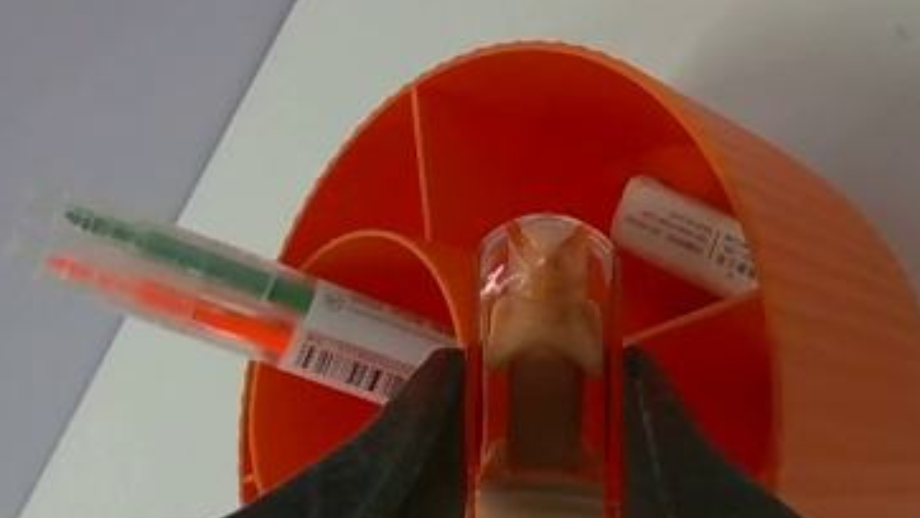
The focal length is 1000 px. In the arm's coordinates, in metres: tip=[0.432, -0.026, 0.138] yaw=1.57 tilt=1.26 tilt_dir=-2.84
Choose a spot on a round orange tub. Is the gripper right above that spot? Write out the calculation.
Round orange tub: pixel (806, 374)
Where the gripper would land: (545, 379)
Gap right in the image ≈ 0.025 m
Gap up in the image ≈ 0.002 m
Image right, in the arm's axes = (cos(yaw), sin(yaw)) = (cos(1.57), sin(1.57)) = (0.001, 1.000)
Image up, in the arm's axes = (-sin(yaw), cos(yaw)) = (-1.000, 0.001)
Move = gap right · image right + gap up · image up = 0.025 · (0.001, 1.000) + 0.002 · (-1.000, 0.001) = (-0.002, 0.025) m
New position = tip + move = (0.432, -0.026) + (-0.002, 0.025) = (0.430, -0.001) m
Distance to move = √((-0.002)² + 0.025²) = 0.025 m
Lined up (within 0.02 m)? 0.025 ≥ 0.02, so no
